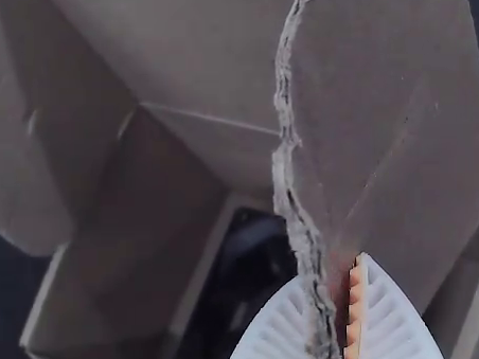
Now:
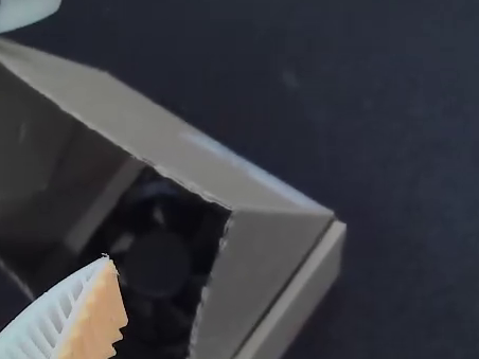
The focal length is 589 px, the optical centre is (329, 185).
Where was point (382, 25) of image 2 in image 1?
out of view
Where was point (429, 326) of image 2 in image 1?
out of view
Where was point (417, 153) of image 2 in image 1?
out of view
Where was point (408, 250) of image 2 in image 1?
out of view
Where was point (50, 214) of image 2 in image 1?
[134, 302]
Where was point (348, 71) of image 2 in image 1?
out of view
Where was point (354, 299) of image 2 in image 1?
out of view
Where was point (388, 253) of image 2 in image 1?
out of view
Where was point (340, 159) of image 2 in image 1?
out of view
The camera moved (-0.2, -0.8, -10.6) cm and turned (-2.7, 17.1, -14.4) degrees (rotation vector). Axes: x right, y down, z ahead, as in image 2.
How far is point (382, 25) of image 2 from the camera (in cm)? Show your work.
Match in image 1: out of view, so can't triangulate
Estimated depth ≈ 46.2 cm
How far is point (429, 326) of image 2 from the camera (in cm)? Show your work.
Match in image 1: out of view, so can't triangulate
Estimated depth ≈ 35.2 cm
